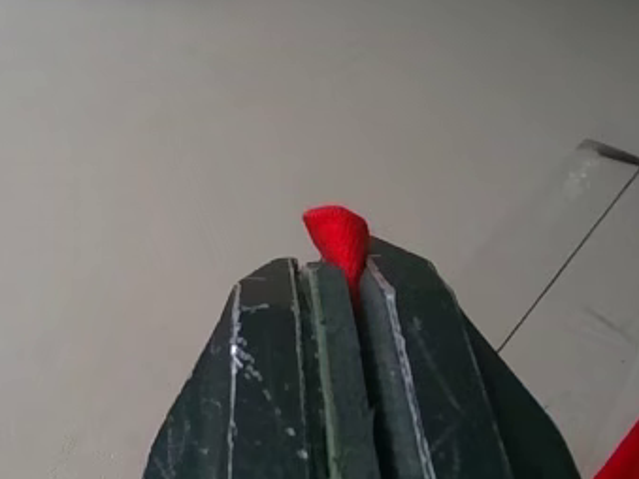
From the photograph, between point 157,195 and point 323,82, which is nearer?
point 157,195

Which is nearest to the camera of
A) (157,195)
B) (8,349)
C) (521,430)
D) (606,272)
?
(521,430)

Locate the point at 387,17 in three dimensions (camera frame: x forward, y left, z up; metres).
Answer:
(0.327, -0.029, 0.097)

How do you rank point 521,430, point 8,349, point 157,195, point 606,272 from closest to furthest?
point 521,430
point 8,349
point 157,195
point 606,272

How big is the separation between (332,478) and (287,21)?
0.250 m

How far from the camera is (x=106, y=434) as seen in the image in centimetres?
14.5

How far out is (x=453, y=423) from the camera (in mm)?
63

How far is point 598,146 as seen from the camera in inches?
12.87

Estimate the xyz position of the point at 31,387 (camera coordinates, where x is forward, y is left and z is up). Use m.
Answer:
(0.144, 0.058, -0.030)

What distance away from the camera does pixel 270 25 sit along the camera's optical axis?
0.914 ft

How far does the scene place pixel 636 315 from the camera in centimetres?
25.2

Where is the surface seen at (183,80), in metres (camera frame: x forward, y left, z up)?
(0.234, 0.044, 0.051)

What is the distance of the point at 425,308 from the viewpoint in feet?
0.243

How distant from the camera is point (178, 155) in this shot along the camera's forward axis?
0.211 metres

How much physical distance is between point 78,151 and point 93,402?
7.6cm

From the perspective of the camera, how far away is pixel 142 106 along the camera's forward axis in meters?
0.218

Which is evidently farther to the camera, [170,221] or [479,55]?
[479,55]

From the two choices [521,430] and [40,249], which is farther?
[40,249]

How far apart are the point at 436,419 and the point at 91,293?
0.398 feet

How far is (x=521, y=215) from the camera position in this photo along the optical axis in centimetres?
26.4

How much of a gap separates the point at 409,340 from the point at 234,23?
22.2 cm

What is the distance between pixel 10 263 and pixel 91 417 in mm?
42

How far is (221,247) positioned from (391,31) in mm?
165
